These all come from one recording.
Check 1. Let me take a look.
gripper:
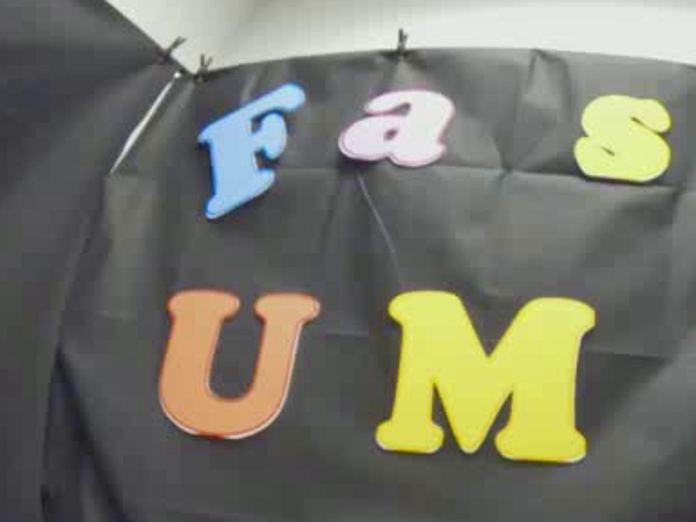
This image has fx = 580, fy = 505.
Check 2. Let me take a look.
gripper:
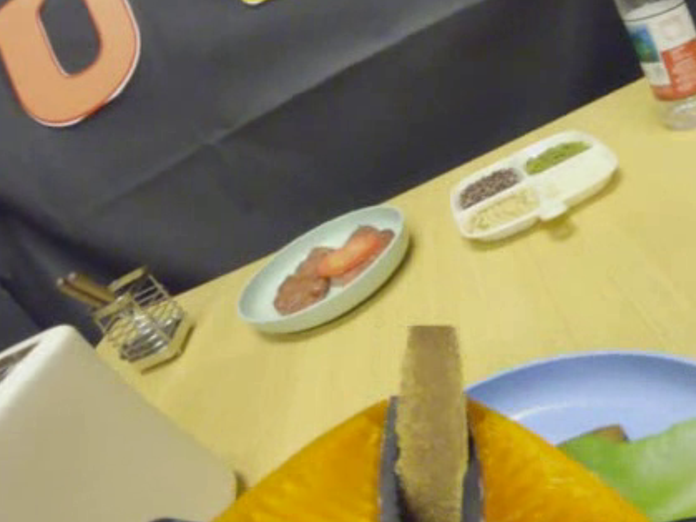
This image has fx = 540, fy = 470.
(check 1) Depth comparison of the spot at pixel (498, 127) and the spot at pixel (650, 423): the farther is the spot at pixel (498, 127).
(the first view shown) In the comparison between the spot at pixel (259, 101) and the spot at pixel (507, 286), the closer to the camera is the spot at pixel (507, 286).
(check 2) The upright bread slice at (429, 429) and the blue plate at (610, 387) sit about 5.5 inches from each other.
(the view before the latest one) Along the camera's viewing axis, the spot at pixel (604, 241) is 39.7 inches out.
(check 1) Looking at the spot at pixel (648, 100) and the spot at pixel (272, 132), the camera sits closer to the spot at pixel (648, 100).
